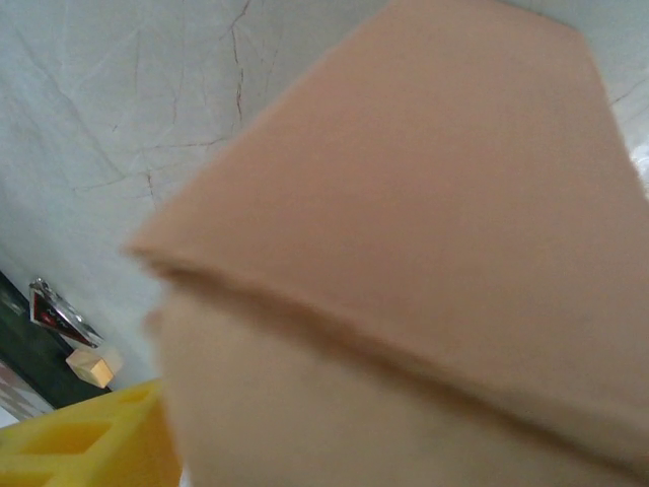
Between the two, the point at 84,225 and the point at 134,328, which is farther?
the point at 134,328

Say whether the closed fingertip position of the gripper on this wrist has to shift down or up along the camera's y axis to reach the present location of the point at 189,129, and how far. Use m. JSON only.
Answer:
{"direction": "up", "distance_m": 0.079}

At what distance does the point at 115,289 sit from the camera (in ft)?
0.844

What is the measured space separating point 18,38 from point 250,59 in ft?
0.334

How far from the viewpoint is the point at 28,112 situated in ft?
0.583

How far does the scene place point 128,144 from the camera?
167 millimetres

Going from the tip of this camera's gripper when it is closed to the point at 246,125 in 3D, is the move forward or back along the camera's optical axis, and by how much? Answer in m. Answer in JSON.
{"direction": "forward", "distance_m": 0.046}

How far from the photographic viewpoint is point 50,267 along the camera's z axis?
274 mm

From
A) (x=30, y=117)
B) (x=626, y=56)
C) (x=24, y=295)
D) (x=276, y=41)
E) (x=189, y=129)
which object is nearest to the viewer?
(x=626, y=56)

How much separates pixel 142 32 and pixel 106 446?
0.126 m

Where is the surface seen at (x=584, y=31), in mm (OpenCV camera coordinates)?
(59, -48, 89)

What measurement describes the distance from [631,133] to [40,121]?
8.72 inches

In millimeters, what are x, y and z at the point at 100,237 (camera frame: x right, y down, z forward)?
(-124, -4, 224)

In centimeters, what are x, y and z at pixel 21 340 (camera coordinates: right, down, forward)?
(-25.1, 8.0, 33.2)

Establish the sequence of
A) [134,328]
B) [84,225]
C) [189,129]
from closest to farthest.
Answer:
1. [189,129]
2. [84,225]
3. [134,328]

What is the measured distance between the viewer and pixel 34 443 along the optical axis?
0.209ft

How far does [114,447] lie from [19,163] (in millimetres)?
205

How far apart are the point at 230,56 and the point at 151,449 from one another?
0.361 feet

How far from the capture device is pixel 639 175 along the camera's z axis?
0.102 meters

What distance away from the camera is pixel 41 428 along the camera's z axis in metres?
0.067

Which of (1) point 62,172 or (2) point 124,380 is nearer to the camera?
(1) point 62,172

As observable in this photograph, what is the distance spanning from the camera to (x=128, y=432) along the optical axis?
0.216 ft

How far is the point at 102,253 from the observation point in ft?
0.766

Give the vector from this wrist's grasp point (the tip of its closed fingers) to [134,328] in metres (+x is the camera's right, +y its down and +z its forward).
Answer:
(-0.135, 0.025, 0.192)

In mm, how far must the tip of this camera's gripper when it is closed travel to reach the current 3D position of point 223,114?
100

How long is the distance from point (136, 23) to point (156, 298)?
16.2cm

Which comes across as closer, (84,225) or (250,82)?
(250,82)
